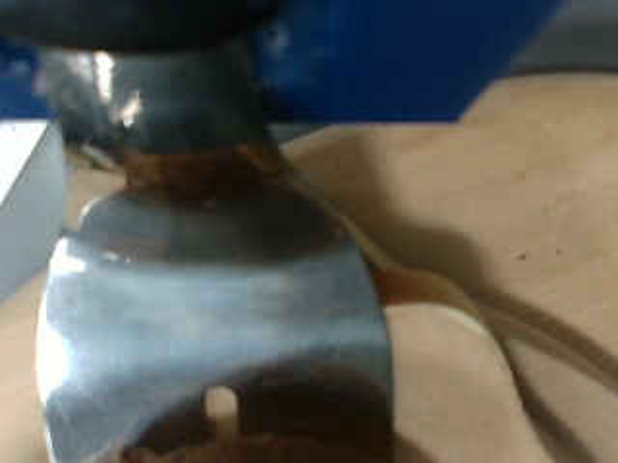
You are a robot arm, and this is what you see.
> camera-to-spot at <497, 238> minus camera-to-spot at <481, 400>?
The additional distance from the camera to the spot at <497, 238>, beyond the spot at <481, 400>, is 1.1 in.
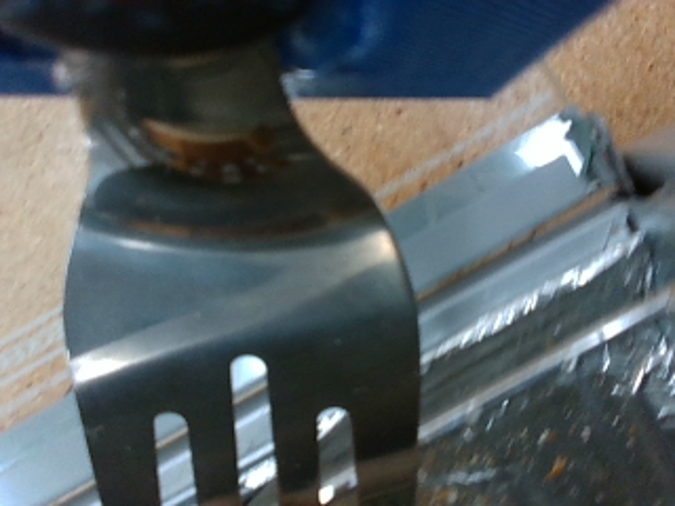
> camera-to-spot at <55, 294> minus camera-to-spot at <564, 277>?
The additional distance from the camera to the spot at <55, 294>, beyond the spot at <564, 277>, is 3.3 in.
